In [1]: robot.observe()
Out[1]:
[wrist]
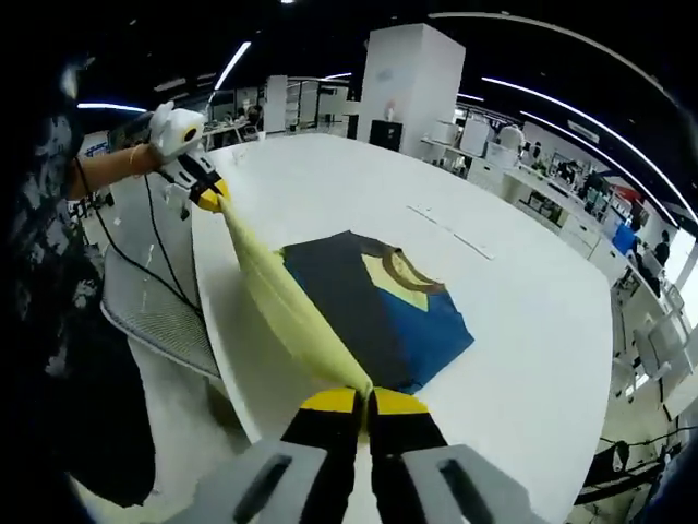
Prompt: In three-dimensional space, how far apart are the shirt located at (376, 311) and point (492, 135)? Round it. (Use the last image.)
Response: around 255 centimeters

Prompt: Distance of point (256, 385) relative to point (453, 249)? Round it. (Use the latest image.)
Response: around 47 centimeters

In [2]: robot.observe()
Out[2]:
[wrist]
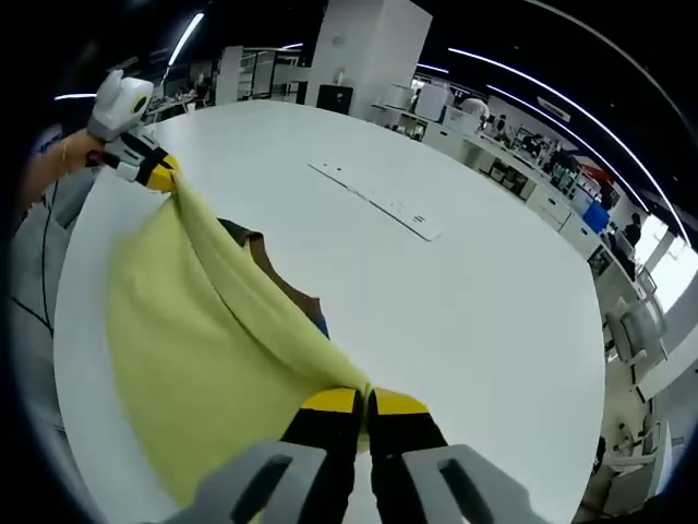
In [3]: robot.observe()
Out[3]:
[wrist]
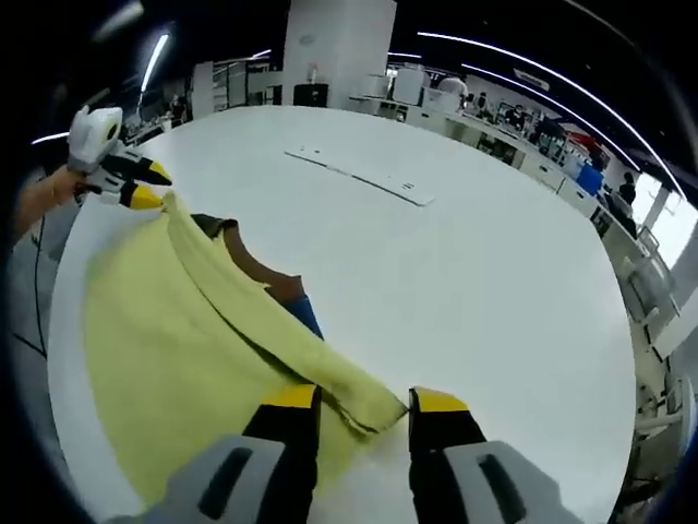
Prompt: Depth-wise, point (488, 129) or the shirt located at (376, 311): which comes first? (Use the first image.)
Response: the shirt located at (376, 311)

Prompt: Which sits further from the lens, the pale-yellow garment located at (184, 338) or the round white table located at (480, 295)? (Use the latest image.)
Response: the round white table

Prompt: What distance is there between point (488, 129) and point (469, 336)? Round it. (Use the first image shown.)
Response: around 239 centimeters

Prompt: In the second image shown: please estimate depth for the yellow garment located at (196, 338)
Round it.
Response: around 14 centimeters

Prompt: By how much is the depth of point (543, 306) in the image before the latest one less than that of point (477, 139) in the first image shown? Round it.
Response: 152 centimeters

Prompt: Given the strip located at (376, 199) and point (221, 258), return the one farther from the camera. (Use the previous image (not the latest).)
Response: the strip located at (376, 199)

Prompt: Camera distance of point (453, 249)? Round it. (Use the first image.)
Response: around 50 centimeters

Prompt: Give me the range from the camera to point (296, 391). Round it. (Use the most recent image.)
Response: around 10 centimeters

